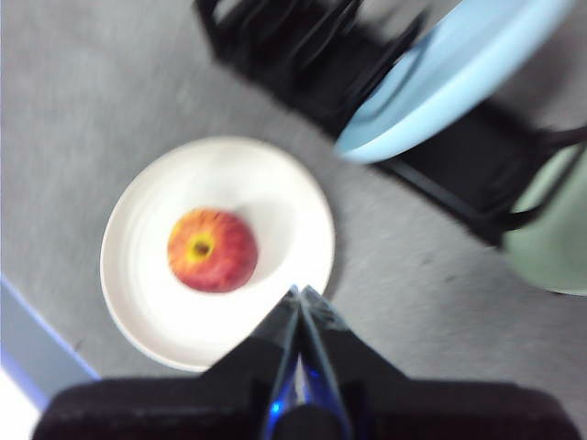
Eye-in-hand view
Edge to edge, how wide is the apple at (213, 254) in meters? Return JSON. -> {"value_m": 0.069}
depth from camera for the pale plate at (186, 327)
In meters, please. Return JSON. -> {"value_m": 0.357}
